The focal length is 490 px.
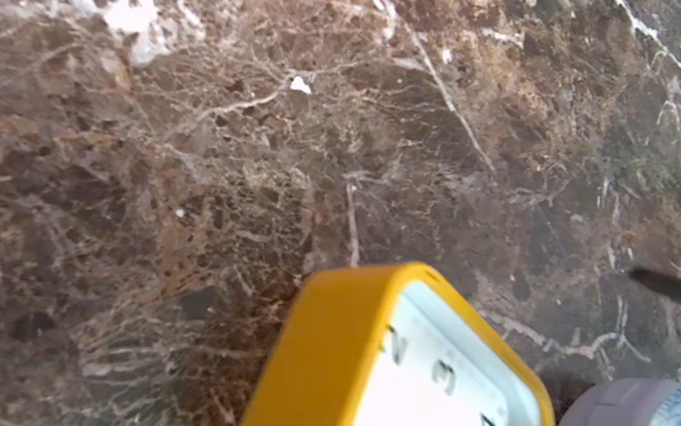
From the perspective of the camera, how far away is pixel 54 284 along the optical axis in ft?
0.386

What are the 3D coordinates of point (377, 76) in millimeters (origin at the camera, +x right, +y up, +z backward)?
(14, 55, -219)

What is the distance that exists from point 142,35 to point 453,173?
6.12 inches

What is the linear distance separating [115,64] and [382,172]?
114 millimetres

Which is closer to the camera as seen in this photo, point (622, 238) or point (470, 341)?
point (470, 341)

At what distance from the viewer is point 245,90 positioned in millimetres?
170

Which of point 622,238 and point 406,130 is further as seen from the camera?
point 622,238

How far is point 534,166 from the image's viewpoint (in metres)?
0.301

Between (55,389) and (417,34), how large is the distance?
0.208m

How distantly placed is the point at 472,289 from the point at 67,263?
0.594ft

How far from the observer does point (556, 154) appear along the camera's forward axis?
322 millimetres

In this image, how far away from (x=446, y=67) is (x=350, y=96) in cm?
7.3

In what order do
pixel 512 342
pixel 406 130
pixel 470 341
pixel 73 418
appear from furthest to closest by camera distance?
pixel 512 342, pixel 406 130, pixel 470 341, pixel 73 418

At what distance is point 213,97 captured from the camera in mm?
161

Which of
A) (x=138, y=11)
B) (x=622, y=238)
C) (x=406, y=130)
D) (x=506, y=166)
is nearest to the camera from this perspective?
(x=138, y=11)

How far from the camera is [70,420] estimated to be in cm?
11.5

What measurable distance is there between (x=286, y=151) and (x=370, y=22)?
0.079m

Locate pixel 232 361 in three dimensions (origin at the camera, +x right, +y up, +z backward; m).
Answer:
(-0.035, -0.044, -0.150)

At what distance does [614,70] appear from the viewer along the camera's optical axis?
408 millimetres

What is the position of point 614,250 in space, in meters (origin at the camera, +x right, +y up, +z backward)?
(0.178, -0.024, -0.357)

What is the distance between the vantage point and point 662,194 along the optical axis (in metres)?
0.434

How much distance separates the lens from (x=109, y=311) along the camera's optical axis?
0.415 feet

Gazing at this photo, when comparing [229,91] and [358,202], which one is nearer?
[229,91]
